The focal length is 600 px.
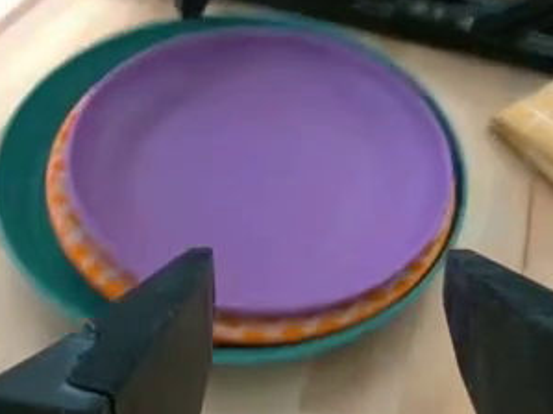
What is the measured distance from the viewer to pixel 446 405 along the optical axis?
0.279 metres

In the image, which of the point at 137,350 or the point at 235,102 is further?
the point at 235,102

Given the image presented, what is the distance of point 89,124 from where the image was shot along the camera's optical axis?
314mm

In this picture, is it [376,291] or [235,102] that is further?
[235,102]

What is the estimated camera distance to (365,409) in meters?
0.276

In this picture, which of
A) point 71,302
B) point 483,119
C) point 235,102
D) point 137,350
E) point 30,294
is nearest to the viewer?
point 137,350

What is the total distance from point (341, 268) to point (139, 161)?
123 millimetres

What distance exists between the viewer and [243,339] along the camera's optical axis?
0.828ft

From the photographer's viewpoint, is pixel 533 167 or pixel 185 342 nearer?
pixel 185 342

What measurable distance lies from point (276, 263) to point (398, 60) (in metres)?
0.234

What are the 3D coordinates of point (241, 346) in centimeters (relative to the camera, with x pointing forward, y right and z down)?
(25.7, -1.5, 5.9)

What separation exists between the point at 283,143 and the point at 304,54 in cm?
6.6

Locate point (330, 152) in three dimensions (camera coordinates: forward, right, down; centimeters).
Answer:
(33.0, 3.0, -3.0)

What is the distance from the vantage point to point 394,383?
284mm

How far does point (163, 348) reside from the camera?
73 millimetres

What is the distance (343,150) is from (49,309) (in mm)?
173

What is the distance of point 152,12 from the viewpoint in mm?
470

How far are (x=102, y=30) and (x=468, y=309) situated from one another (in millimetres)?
421

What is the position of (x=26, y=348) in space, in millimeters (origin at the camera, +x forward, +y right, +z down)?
(286, -118, 66)

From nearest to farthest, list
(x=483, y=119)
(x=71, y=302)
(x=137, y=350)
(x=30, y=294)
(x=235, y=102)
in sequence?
1. (x=137, y=350)
2. (x=71, y=302)
3. (x=30, y=294)
4. (x=235, y=102)
5. (x=483, y=119)

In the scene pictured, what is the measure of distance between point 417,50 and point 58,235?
0.303 meters

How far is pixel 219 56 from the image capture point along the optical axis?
361 mm

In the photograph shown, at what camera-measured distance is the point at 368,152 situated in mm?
328
